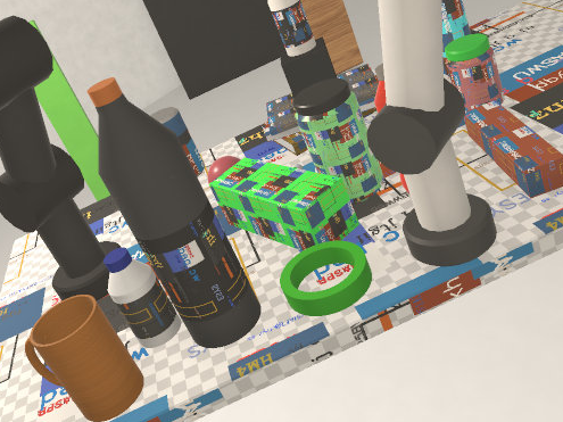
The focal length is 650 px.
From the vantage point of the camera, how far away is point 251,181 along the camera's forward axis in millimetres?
871

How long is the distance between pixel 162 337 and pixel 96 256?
0.683 ft

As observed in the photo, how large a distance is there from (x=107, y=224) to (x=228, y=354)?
0.478m

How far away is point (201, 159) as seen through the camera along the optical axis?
1.139 m

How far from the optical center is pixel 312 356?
27.13 inches

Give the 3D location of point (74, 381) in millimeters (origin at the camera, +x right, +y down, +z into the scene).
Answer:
(-213, 176, 663)

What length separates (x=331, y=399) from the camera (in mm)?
1527

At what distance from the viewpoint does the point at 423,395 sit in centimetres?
144.9

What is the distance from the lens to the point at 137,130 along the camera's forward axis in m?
0.614

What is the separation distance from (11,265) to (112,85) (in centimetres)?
62.8

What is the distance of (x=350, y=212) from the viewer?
81.3 centimetres

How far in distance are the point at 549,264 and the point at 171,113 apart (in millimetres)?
1049

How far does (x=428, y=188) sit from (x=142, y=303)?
0.339 meters

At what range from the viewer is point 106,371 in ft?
2.200

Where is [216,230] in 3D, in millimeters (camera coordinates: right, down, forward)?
(-69, 20, 685)

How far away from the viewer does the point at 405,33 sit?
0.575 metres

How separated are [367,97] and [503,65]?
0.219m

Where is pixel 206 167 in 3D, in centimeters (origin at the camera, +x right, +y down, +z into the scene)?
(-13.4, -7.7, 114.8)
